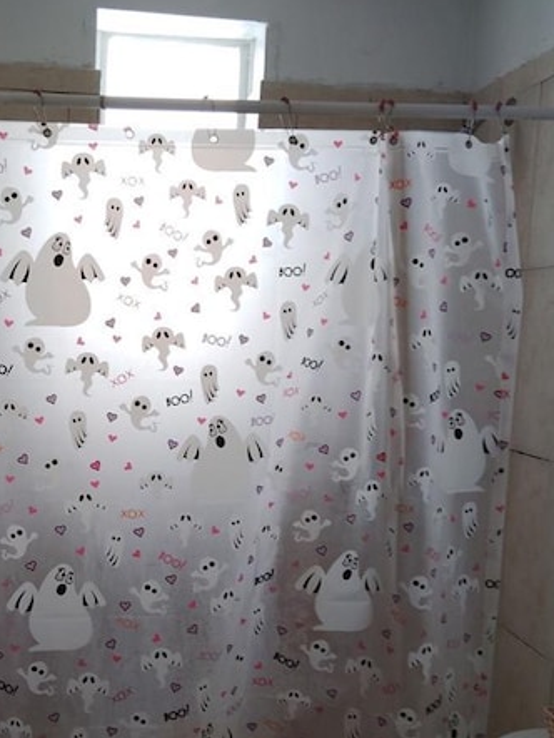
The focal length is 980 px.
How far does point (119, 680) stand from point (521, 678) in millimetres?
861

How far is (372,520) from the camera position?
2.09 m

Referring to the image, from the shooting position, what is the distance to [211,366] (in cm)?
200

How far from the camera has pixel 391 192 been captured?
2.07 meters

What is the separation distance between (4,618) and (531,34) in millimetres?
1694

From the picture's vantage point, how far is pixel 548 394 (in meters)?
2.10

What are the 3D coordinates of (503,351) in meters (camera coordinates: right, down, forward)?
(0.47, -0.03, 2.12)

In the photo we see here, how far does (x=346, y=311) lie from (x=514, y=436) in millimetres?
501

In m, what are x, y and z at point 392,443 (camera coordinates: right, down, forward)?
(0.24, 0.16, 2.09)

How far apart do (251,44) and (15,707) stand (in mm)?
1677

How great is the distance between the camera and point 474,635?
2.18 m

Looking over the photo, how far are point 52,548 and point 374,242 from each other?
0.91m

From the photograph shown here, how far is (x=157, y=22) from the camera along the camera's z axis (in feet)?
7.98

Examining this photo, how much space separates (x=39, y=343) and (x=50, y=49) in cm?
80

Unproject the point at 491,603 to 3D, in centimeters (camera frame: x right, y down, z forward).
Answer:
(47, 52, 218)

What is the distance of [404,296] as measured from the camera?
6.85 feet

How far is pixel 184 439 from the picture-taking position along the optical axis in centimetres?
200

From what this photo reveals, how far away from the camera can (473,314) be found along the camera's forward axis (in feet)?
6.93
